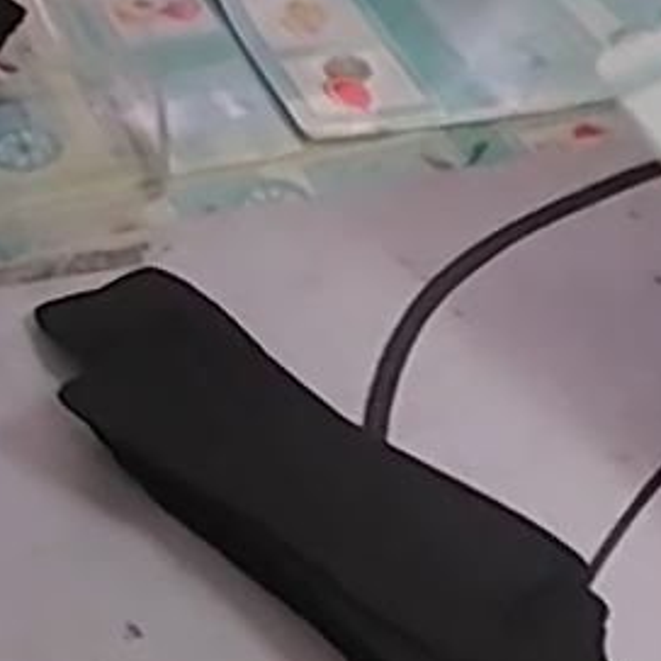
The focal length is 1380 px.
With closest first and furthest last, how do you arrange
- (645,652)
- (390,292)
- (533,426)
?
(645,652) < (533,426) < (390,292)

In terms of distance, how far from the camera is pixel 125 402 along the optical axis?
0.57 metres

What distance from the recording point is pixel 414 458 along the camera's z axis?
571 mm

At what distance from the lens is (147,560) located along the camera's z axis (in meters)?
0.53

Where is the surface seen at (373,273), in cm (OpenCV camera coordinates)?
(2.0, -2.8, 66.8)

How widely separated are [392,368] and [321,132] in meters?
0.18

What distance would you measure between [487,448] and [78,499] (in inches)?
6.69

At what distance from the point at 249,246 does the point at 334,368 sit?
0.10 metres

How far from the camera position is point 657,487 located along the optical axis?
1.915 feet

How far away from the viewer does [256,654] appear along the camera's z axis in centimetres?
51.0

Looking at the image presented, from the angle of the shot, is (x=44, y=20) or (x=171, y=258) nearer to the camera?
(x=171, y=258)

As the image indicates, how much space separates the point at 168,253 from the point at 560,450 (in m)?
0.22

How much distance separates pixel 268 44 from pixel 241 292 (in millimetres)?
215

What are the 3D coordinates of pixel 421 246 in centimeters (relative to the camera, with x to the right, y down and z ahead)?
(4.4, -4.1, 68.0)

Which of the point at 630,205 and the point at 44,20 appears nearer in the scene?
the point at 630,205

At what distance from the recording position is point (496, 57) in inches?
33.44

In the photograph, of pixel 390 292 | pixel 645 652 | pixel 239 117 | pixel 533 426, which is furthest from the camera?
pixel 239 117

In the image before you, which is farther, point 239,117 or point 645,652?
point 239,117

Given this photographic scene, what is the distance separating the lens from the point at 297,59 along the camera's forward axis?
0.80m

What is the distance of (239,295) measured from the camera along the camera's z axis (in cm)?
66.2

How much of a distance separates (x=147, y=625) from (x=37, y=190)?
0.28 meters

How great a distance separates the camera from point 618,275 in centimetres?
67.6

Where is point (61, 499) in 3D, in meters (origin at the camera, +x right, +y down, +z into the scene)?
(-0.109, 0.068, 0.554)
